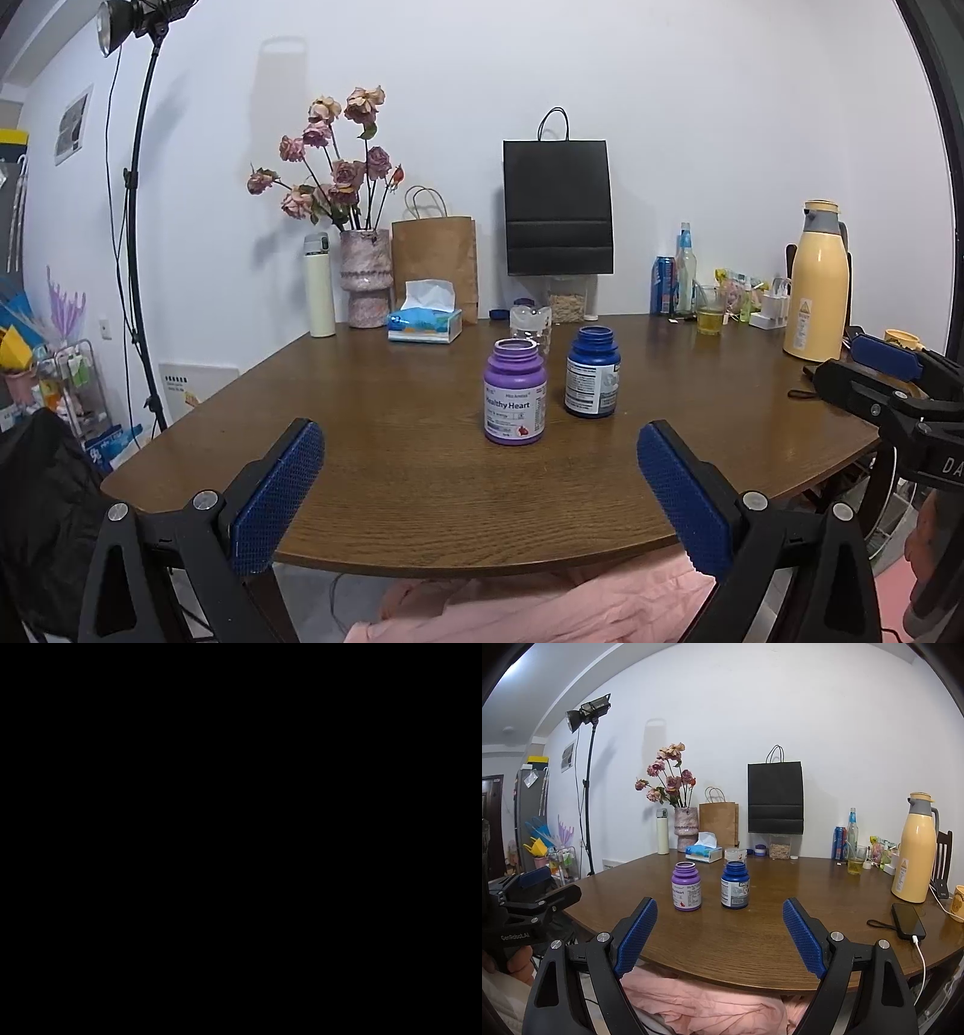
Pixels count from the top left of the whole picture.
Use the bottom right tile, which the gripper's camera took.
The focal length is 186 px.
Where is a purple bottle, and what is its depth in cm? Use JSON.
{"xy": [687, 886], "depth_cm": 37.0}
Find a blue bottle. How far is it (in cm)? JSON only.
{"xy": [735, 885], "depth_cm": 38.3}
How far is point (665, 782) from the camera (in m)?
1.05
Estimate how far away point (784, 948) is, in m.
0.26
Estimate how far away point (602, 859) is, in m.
1.40
